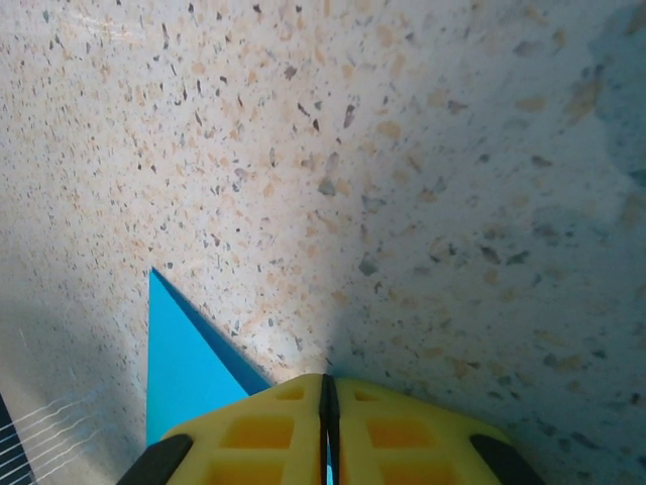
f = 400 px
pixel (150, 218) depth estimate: 13 cm
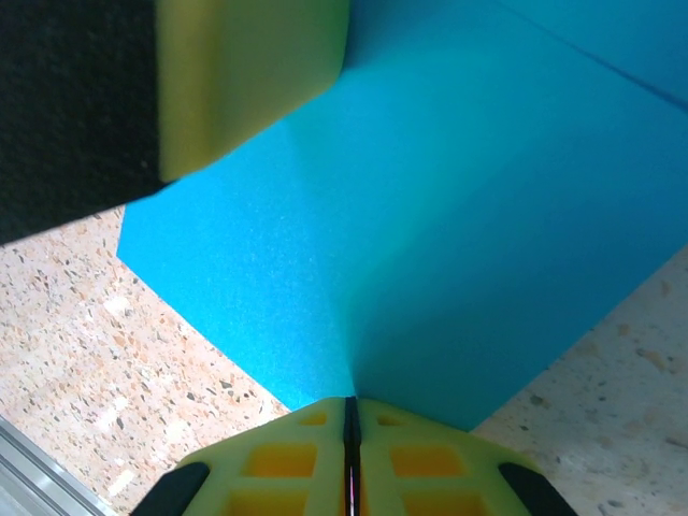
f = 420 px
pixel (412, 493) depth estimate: 6 cm
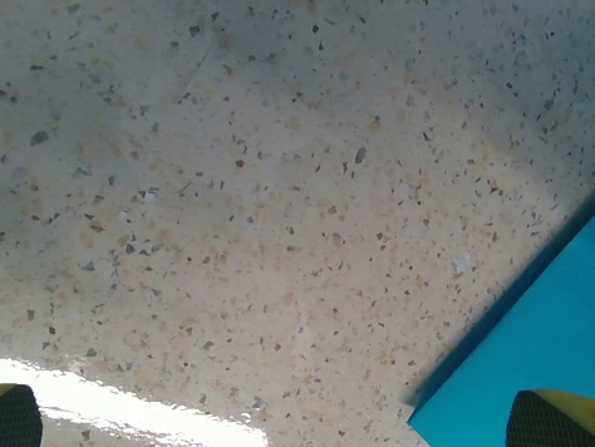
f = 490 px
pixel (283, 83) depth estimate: 14 cm
